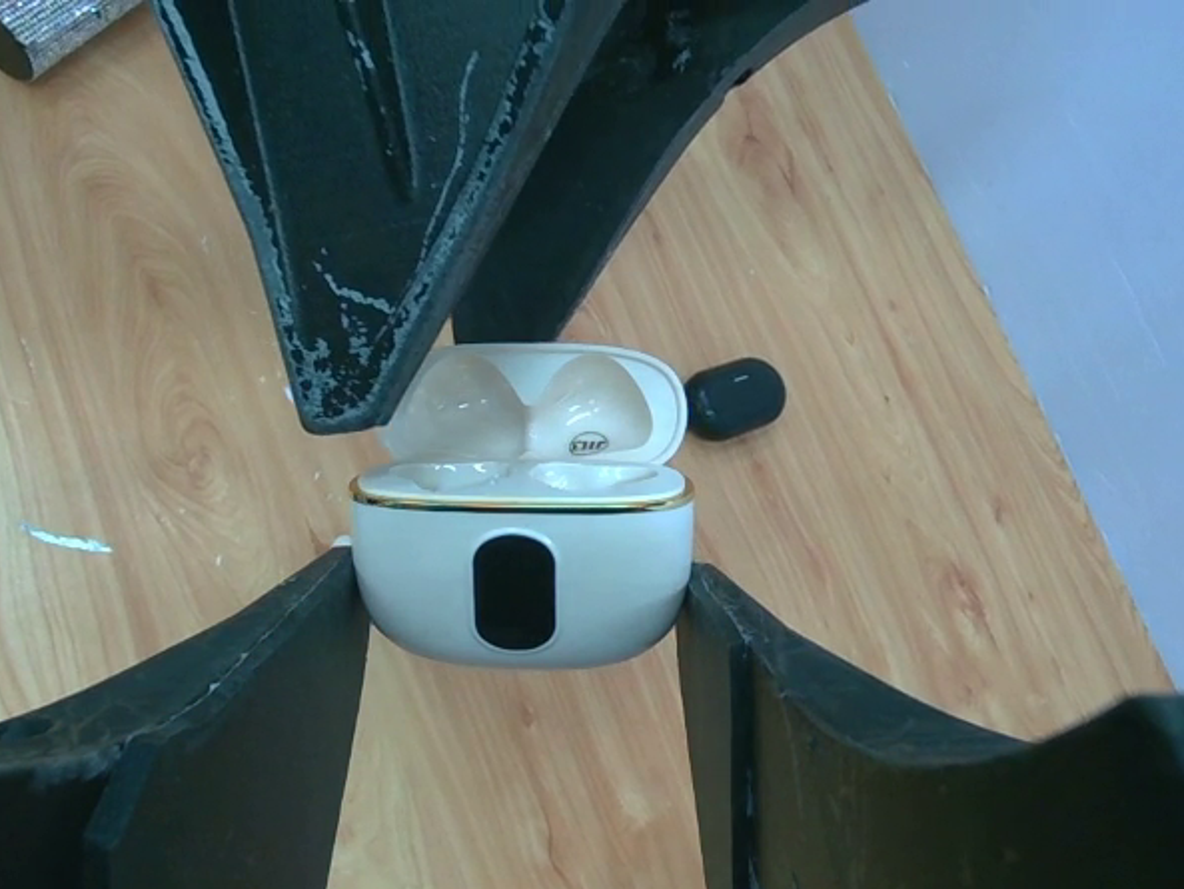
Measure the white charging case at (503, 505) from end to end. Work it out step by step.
Actual size: about 5.0 cm
Opposite edges: (354, 505), (691, 505)
Size in pixels = 691 - 354 = 337 px
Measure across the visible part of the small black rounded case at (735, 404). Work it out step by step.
Actual size: about 3.8 cm
Opposite edges: (724, 365), (745, 434)
Size in pixels = sqrt((745 - 724)^2 + (434 - 365)^2) = 72 px
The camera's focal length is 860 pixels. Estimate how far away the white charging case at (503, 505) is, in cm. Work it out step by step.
Distance from the camera = focal length * actual size / size in pixels = 860 * 5.0 / 337 = 12.8 cm
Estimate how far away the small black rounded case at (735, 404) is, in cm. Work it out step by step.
Distance from the camera = focal length * actual size / size in pixels = 860 * 3.8 / 72 = 45.4 cm
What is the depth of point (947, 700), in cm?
48.6
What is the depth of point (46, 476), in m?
0.329
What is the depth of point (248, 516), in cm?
35.6
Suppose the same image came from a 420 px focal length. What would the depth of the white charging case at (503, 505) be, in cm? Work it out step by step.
Distance from the camera = focal length * actual size / size in pixels = 420 * 5.0 / 337 = 6.2 cm
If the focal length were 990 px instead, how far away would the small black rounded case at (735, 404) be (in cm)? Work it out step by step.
Distance from the camera = focal length * actual size / size in pixels = 990 * 3.8 / 72 = 52.2 cm
